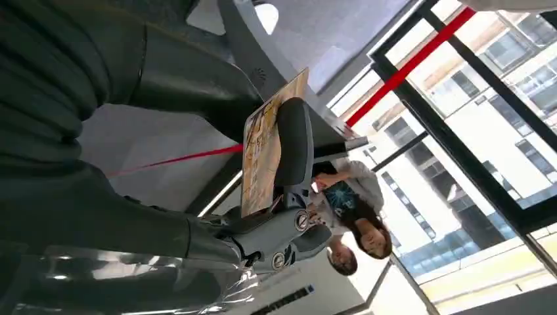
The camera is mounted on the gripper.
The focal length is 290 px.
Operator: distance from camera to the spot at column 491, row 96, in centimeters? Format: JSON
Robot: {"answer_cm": 267.4}
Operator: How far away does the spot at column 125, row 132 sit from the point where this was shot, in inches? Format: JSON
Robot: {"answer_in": 79.5}
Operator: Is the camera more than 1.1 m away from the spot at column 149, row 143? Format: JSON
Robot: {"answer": true}
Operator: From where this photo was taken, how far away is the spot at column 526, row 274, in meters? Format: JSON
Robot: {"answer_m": 2.753}
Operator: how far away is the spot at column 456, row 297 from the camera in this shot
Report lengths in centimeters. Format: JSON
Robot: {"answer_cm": 306.9}
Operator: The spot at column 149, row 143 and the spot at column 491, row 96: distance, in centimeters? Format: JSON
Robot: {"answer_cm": 313.6}
